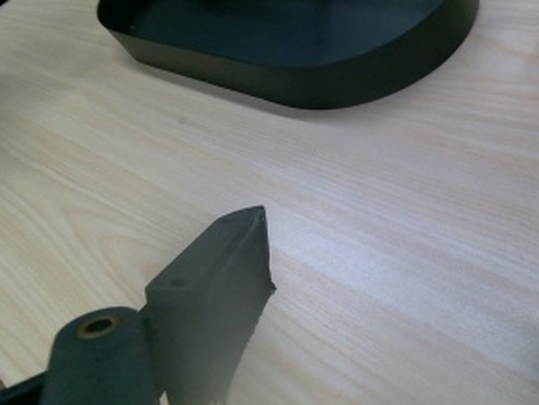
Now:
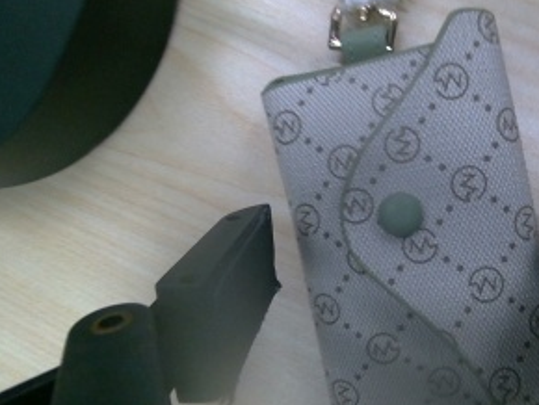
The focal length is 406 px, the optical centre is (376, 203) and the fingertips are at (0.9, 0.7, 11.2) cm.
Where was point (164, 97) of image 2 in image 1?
[467, 52]
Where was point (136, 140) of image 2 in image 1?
[451, 72]
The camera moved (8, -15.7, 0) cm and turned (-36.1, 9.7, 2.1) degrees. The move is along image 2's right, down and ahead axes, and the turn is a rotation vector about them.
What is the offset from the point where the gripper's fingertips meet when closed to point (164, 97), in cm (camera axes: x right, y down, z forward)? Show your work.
Same point in image 1: (467, 52)
Lens distortion: small
Corrected for the turn = (467, 52) rotated by (36.1, -9.7, -2.1) degrees = (415, -400)
Parallax in y = -400 − 97 = -497 px
Pixels from centre = -400 − 203 = -603 px
Depth = (focal length × move down − pixels from centre × move ahead) / parallax = (406 × (-15.7) − (-603) × 0) / (-497) = (-6374.2 − 0) / (-497) = -6374.2 / (-497) = 12.8 cm
Right of the camera = (x − centre x) × depth / focal length = (164 − 376) × 12.8 / 406 = -6.7 cm
Down from the camera = (y − centre y) × depth / focal length = (97 − 203) × 12.8 / 406 = -3.3 cm
Offset = (right, down, depth) − fingertips = (-6.7, -3.3, 12.8) − (0.9, 0.7, 11.2) = (-7.6, -4.0, 1.6) cm
Between the fingers? no
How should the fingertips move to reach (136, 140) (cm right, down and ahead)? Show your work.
Same point in image 1: (451, 72)
Lens distortion: small
Corrected for the turn = (451, 72) rotated by (36.1, -9.7, -2.1) degrees = (388, -350)
Parallax in y = -350 − 140 = -490 px
Pixels from centre = -350 − 203 = -553 px
Depth = (focal length × move down − pixels from centre × move ahead) / parallax = (406 × (-15.7) − (-553) × 0) / (-490) = (-6374.2 − 0) / (-490) = -6374.2 / (-490) = 13.0 cm
Right of the camera = (x − centre x) × depth / focal length = (136 − 376) × 13.0 / 406 = -7.7 cm
Down from the camera = (y − centre y) × depth / focal length = (140 − 203) × 13.0 / 406 = -2.0 cm
Offset = (right, down, depth) − fingertips = (-7.7, -2.0, 13.0) − (0.9, 0.7, 11.2) = (-8.6, -2.7, 1.8) cm
Between the fingers? no
